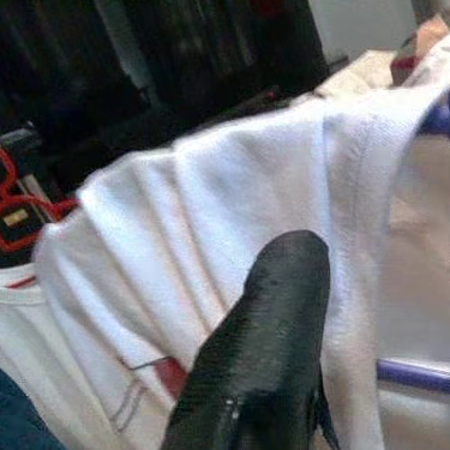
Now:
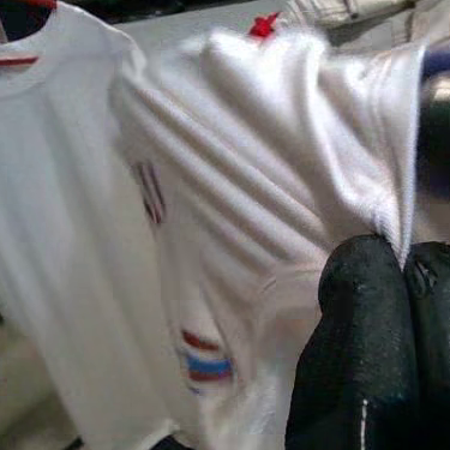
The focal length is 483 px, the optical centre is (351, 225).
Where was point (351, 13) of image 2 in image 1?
hidden
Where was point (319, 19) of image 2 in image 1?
hidden
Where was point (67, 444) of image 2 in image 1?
out of view
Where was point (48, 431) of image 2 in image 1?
out of view
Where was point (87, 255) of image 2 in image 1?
hidden
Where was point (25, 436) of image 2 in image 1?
out of view
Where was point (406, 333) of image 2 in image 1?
on the gripper
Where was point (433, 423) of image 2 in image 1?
on the gripper
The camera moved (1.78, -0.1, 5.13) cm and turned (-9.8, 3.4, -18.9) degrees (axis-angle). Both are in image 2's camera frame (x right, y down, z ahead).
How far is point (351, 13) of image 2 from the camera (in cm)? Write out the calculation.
Same point in image 1: hidden, so can't triangulate
Depth by eye: about 64.4 cm
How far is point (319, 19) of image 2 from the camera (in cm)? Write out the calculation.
Same point in image 1: hidden, so can't triangulate
Depth by eye: about 64.6 cm
